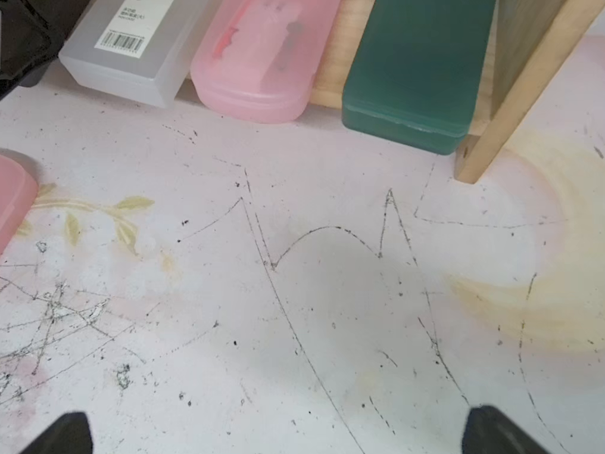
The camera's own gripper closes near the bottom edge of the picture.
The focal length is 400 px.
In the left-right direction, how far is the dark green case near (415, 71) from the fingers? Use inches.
right by 3.0 inches

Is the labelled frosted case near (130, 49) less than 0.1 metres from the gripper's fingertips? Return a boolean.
false

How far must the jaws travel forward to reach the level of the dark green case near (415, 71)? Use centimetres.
16.5 centimetres

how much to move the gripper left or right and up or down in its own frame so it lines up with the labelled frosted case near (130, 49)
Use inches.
left by 3.5 inches, up by 2.2 inches

